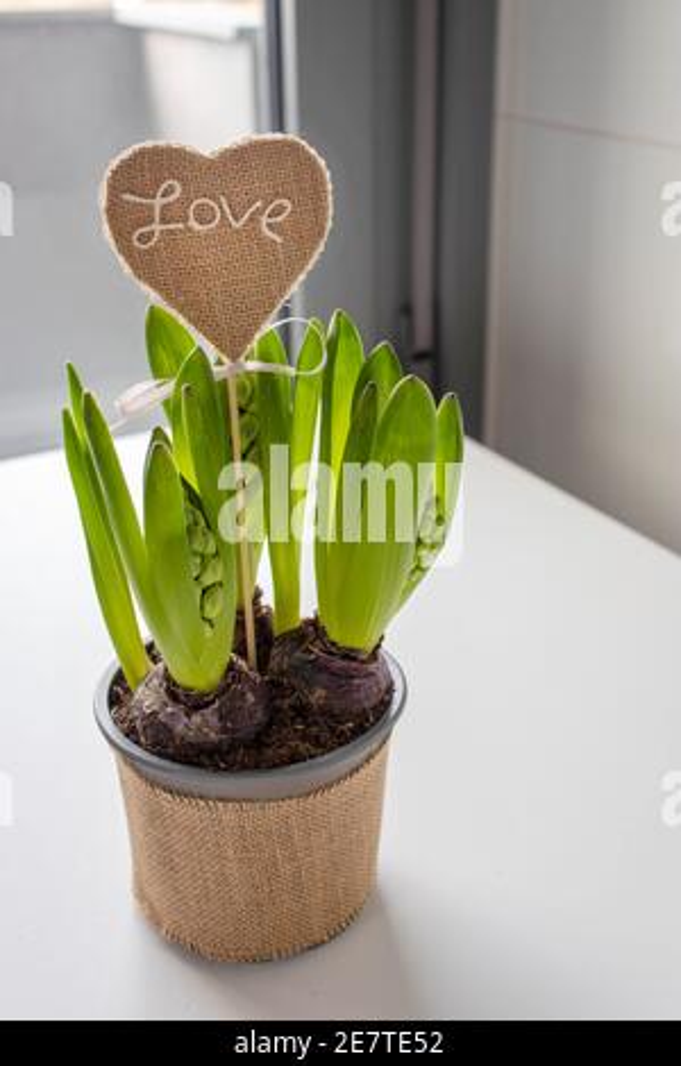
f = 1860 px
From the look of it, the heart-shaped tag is 68 cm from the camera.
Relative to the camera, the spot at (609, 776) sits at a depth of 85 cm.
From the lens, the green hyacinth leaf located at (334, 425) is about 74 cm away.
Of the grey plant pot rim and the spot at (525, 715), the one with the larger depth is the spot at (525, 715).
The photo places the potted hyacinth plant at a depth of 73 cm.
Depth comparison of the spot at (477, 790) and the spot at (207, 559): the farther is the spot at (477, 790).
